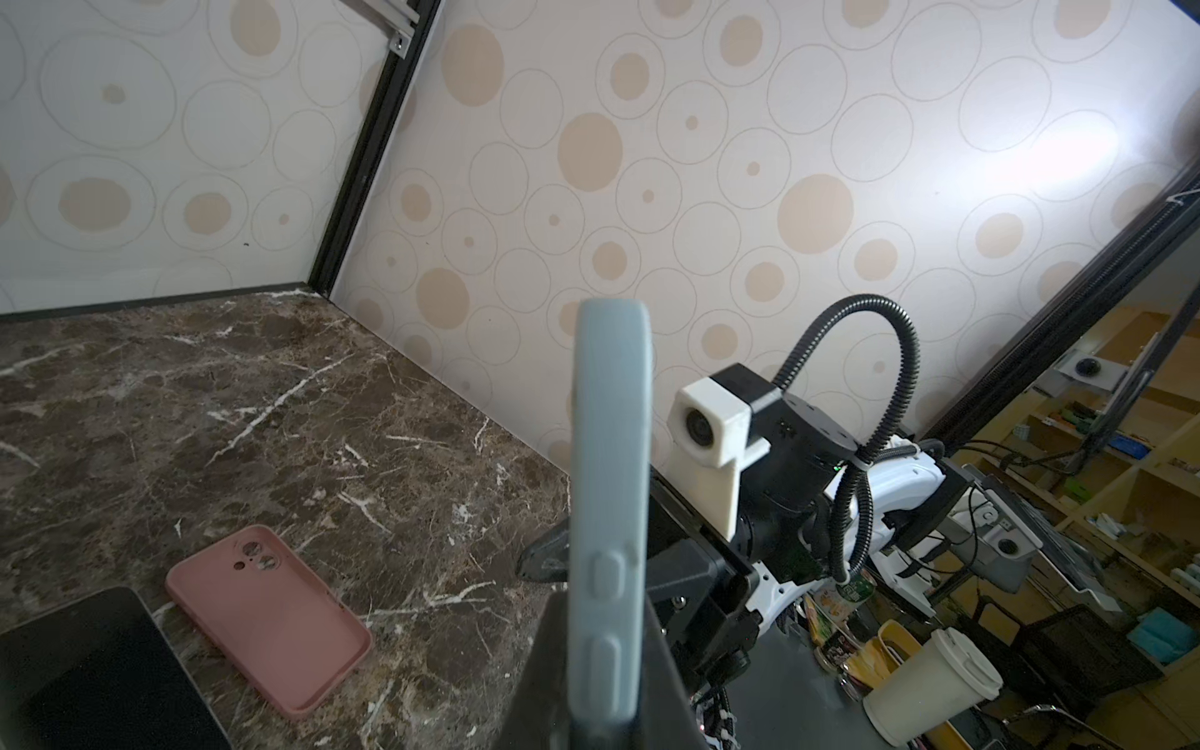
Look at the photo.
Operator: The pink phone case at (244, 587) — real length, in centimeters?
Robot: Around 15.1 cm, longest side.
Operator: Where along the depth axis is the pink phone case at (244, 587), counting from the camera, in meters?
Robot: The depth is 0.343 m.
